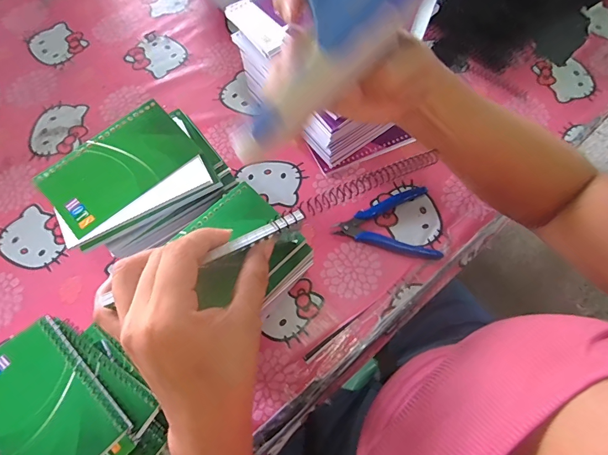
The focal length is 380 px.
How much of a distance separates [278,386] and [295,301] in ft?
0.285

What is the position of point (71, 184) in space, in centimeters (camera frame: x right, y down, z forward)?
(-20.7, -3.8, 34.2)

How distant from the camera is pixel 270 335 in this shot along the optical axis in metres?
0.399

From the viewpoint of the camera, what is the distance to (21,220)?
1.500 ft

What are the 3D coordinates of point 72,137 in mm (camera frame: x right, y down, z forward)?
(-305, -119, 505)

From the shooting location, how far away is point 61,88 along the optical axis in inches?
21.23

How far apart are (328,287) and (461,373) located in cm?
19.0

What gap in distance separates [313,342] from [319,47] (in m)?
0.304

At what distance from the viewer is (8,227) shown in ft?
1.487

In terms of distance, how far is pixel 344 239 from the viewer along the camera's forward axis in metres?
0.437

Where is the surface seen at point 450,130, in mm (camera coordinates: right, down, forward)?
(113, -75, 296)

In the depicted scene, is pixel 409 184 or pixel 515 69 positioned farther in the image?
pixel 515 69

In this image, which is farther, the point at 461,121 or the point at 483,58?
the point at 483,58

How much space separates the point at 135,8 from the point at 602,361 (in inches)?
28.25

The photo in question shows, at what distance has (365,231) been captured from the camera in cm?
43.5

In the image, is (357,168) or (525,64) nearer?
(357,168)

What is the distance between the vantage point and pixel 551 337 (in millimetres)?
232

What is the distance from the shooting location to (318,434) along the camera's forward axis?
50.6 cm

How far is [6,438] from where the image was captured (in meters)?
0.309

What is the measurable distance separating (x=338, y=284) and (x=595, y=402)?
0.255 m

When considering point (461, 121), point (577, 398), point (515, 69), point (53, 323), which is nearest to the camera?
point (577, 398)

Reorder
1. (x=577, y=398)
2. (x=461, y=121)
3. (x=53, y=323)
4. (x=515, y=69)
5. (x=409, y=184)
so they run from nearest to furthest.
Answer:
(x=577, y=398)
(x=461, y=121)
(x=53, y=323)
(x=409, y=184)
(x=515, y=69)

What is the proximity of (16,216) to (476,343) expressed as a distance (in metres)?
0.511
